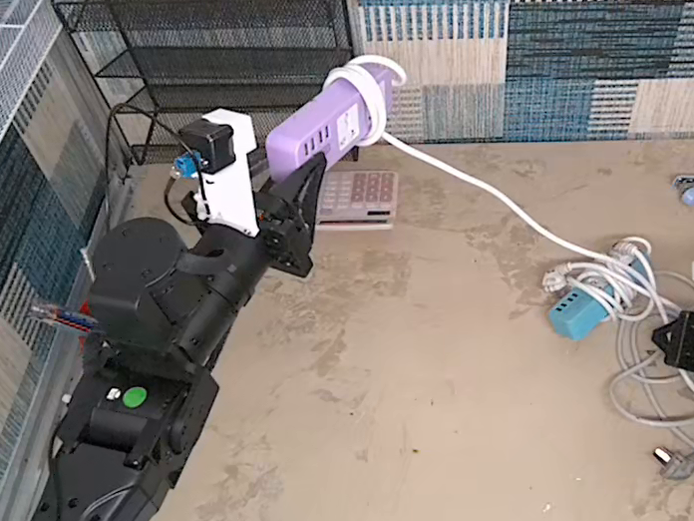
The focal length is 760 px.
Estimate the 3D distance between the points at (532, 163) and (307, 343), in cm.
45.7
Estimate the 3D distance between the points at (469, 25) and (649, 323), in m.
0.49
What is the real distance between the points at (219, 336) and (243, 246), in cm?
7.1
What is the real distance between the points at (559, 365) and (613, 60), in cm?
47.8
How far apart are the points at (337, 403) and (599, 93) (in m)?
0.62
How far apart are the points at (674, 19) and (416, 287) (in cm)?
54.0
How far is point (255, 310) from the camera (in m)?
1.03
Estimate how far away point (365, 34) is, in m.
1.11
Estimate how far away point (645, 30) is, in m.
1.11
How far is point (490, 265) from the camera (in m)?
1.09
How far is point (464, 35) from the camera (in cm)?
111.8
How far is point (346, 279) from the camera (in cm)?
107.5
